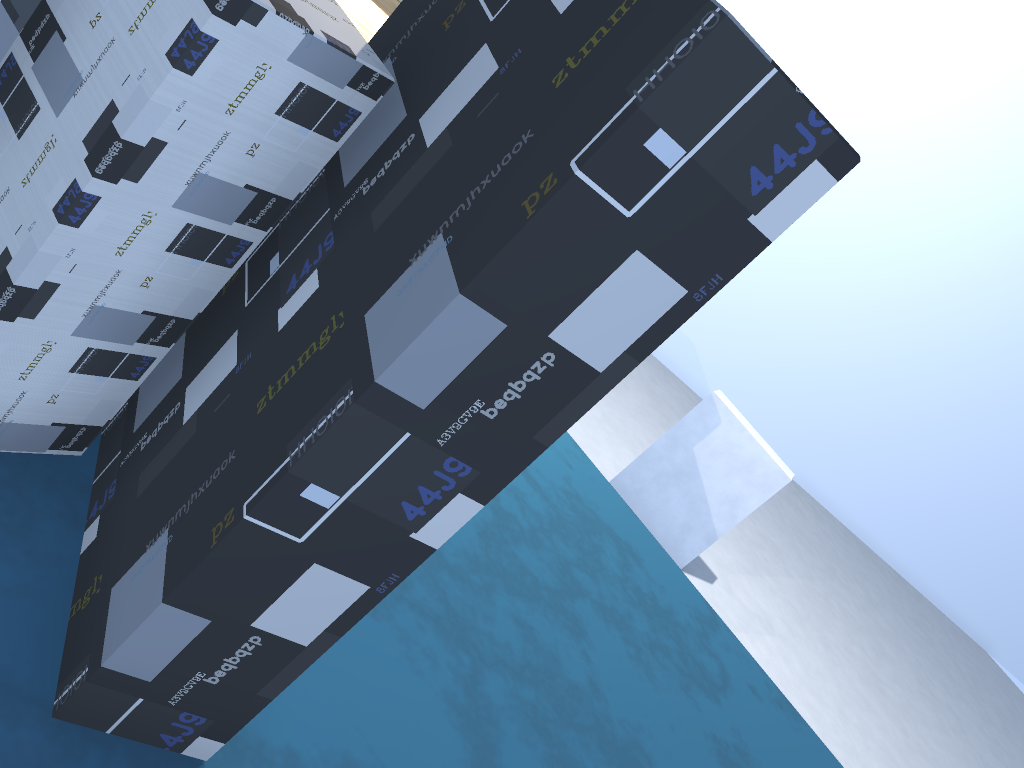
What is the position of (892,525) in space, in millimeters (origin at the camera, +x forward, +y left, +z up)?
(4141, -1573, -585)

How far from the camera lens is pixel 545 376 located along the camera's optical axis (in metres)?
0.26

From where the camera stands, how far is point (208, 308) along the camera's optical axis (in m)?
0.38

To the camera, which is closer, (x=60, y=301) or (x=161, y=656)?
(x=161, y=656)

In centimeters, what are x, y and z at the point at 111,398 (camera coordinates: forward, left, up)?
(37.5, 15.0, -0.5)

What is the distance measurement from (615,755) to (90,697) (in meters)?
0.30

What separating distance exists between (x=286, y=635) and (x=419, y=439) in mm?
85

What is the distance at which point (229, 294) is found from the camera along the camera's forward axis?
0.37m

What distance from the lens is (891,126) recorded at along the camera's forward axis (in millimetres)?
3414

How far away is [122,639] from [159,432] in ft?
0.28

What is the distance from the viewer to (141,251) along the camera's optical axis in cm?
32.5

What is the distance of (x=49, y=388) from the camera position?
0.35 metres

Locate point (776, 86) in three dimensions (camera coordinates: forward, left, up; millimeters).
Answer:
(225, -59, 67)

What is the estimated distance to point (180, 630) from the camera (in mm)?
294

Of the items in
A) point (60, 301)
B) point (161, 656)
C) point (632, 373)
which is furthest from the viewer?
point (632, 373)

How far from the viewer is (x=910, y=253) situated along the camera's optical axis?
3615mm

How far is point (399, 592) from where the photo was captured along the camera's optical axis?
1.585ft

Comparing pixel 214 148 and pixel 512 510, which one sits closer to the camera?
pixel 214 148

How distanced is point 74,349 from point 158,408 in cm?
3.9

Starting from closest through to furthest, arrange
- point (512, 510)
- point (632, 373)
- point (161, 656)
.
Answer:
point (161, 656) → point (512, 510) → point (632, 373)

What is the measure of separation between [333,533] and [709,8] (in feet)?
0.55

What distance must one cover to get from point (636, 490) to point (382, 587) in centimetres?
225.5
